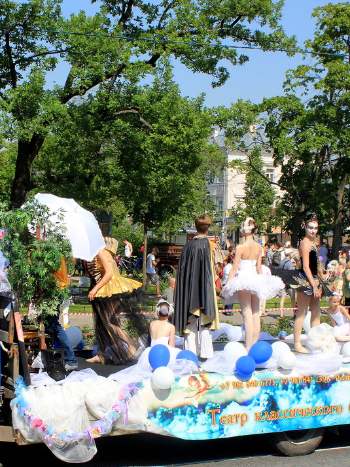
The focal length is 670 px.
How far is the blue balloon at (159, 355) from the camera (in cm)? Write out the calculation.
Edge pixels: (156, 344), (156, 368)
True size: about 24.0 cm
Size in the image = 368 - 344 = 24 px
Distance from the camera = focal length * true size / size in the image = 670 * 24.0 / 24 = 670.0 cm
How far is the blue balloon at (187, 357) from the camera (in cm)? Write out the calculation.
Edge pixels: (177, 354), (199, 360)
True size: about 24.2 cm
Size in the image = sqrt((199 - 177)^2 + (360 - 354)^2) = 23 px
Distance from the camera = focal length * true size / size in the image = 670 * 24.2 / 23 = 705.0 cm
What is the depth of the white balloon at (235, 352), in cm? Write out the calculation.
Edge pixels: (223, 357), (243, 345)
True size: about 24.2 cm
Size in the image = sqrt((243 - 223)^2 + (357 - 345)^2) = 23 px
Distance from the camera = focal length * true size / size in the image = 670 * 24.2 / 23 = 705.0 cm
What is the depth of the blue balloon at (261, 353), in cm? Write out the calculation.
Edge pixels: (253, 359), (270, 343)
True size: about 23.7 cm
Size in the image = sqrt((270 - 253)^2 + (359 - 343)^2) = 23 px
Distance from the camera = focal length * true size / size in the image = 670 * 23.7 / 23 = 690.4 cm
